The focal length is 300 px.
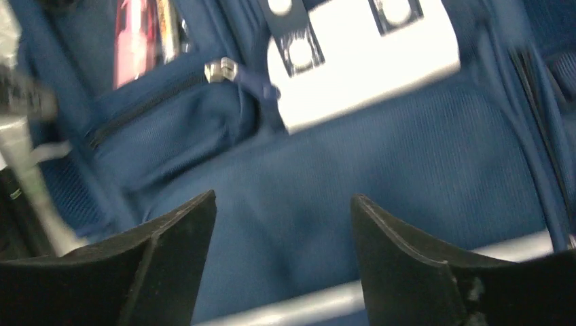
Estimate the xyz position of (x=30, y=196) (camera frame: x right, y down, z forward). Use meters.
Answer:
(-0.249, 0.033, 0.277)

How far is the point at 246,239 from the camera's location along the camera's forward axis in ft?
0.612

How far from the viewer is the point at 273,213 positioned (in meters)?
0.182

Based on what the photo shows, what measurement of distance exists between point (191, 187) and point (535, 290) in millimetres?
184

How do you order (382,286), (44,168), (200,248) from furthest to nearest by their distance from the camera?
(44,168), (200,248), (382,286)

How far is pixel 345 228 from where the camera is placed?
0.558 feet

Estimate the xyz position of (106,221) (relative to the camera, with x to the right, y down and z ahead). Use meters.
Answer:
(-0.136, 0.043, 0.213)

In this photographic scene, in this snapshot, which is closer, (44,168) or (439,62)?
(439,62)

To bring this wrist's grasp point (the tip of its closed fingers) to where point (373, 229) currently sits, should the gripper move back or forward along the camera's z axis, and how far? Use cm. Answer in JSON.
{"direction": "back", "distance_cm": 4.4}

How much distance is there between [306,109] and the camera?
18.5 centimetres

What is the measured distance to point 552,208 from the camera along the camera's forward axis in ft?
0.515

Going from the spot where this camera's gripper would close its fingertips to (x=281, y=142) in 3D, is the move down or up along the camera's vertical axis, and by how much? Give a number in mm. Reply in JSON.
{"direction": "up", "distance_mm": 31}

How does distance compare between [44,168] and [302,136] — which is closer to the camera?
[302,136]

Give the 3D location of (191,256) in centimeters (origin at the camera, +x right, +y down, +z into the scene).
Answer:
(-4.0, 3.7, 11.5)

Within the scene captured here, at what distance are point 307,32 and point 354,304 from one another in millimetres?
164

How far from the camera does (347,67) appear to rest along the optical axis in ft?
0.583

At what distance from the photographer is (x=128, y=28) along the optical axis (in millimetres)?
195

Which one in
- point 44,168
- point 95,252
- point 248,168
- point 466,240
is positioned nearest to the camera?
point 95,252

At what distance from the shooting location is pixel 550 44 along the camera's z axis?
0.163 meters

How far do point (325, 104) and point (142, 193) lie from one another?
139 millimetres

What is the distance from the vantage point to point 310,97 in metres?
0.184

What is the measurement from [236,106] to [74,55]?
0.393 ft

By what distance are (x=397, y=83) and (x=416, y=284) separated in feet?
0.436

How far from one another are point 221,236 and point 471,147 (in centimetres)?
15.7

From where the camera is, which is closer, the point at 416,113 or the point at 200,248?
the point at 200,248

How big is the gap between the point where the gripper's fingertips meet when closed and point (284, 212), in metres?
0.034

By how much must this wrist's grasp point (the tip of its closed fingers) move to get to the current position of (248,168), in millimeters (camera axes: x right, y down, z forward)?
(-22, -15, 38)
